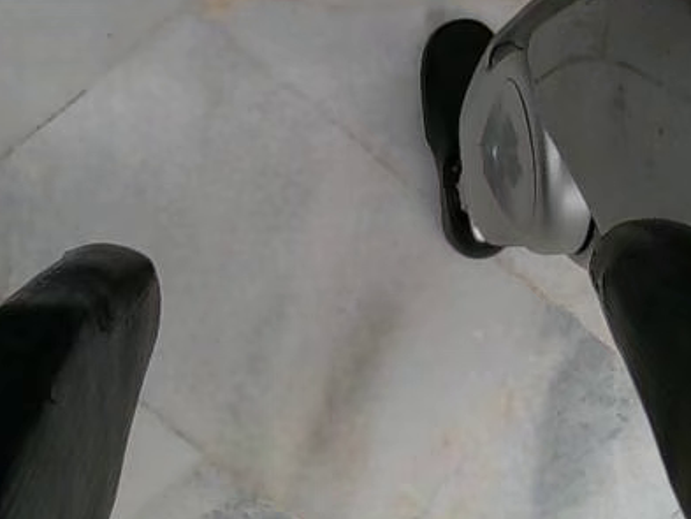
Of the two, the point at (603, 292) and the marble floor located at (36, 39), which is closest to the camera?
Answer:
The point at (603, 292)
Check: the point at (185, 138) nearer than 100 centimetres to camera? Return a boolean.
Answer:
True
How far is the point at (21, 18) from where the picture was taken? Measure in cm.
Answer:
About 56.2 centimetres
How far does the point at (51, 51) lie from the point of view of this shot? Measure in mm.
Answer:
About 568 millimetres
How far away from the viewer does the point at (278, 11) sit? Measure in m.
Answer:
About 0.562 metres
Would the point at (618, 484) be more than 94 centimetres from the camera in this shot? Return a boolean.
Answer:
False
